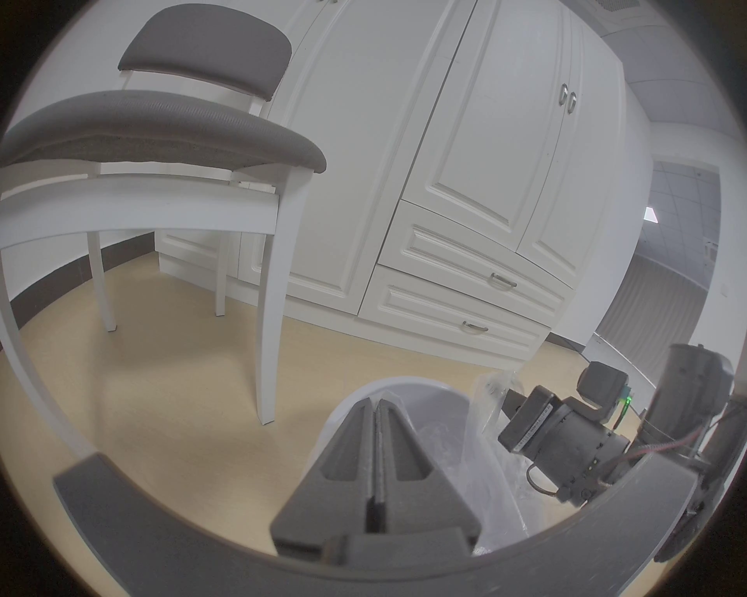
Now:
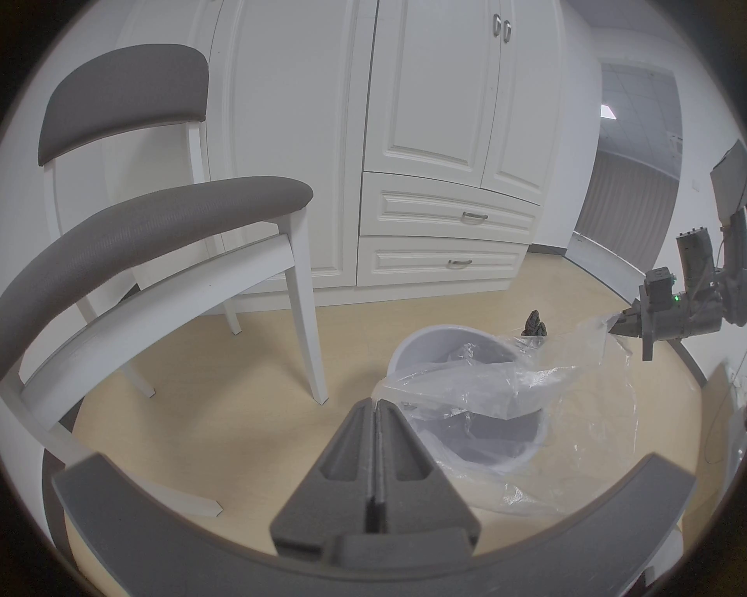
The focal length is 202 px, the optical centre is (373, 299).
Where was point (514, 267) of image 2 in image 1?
[530, 350]
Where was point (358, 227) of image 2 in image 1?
[378, 254]
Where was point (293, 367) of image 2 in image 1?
[254, 372]
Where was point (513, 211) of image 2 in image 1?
[544, 287]
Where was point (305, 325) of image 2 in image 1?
[266, 316]
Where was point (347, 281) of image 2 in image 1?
[349, 308]
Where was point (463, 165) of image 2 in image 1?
[503, 223]
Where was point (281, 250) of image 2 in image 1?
[266, 208]
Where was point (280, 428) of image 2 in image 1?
[206, 428]
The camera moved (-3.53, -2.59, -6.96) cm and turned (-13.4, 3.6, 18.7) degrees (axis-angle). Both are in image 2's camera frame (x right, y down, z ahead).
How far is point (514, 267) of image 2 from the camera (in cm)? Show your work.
Same point in image 1: (530, 350)
Lens distortion: too large to triangulate
Depth by eye ≈ 84.2 cm
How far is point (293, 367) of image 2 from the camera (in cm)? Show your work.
Same point in image 1: (254, 372)
Lens distortion: too large to triangulate
Depth by eye ≈ 49.9 cm
